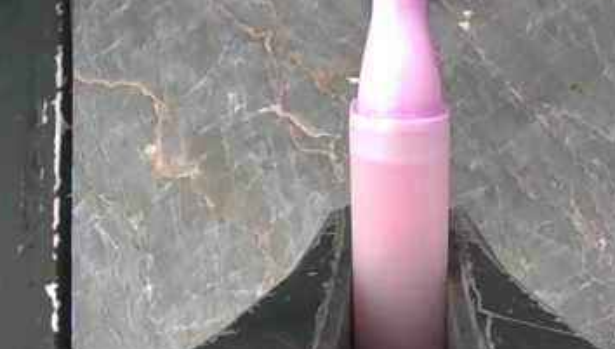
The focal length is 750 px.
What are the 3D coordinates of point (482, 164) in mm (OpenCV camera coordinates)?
(77, -5, 321)

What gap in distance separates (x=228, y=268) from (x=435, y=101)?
0.249 m

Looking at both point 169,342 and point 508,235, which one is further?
point 169,342

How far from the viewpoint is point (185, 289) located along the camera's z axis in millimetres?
342

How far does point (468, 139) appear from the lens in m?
0.328

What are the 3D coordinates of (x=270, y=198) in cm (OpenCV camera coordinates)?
(-1.6, 1.1, 34.9)

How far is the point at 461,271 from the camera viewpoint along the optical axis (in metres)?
0.106

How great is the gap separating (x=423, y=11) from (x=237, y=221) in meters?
0.254

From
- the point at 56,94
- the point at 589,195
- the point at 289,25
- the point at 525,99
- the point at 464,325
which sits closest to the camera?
the point at 464,325

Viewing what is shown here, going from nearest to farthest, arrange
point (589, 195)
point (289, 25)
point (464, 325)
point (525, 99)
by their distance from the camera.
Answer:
point (464, 325) → point (589, 195) → point (525, 99) → point (289, 25)

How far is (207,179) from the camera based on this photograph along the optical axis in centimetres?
36.5

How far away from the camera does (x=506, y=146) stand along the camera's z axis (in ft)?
1.053

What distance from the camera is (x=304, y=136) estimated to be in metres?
0.358

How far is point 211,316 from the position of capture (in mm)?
331

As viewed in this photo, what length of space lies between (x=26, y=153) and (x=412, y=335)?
342mm

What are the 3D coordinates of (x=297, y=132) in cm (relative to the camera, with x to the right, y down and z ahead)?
(-0.3, -2.0, 36.0)

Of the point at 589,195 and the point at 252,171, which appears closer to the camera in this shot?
the point at 589,195

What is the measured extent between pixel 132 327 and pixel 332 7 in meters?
0.183

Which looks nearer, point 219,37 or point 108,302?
point 108,302

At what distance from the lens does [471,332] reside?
86 mm

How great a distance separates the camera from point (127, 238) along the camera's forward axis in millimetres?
364

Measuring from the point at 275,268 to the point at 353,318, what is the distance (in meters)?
0.227

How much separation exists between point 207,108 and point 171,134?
0.072 feet
